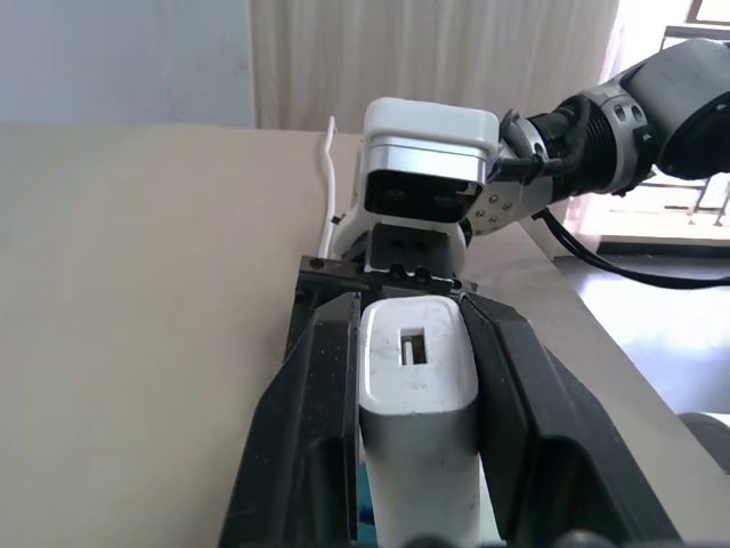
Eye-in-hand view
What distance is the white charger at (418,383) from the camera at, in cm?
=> 7.8 cm
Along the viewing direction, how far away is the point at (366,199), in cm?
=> 17.1 cm
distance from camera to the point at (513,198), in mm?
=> 267 mm
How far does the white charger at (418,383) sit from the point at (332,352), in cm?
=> 1.6 cm
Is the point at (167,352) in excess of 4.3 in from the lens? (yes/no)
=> yes
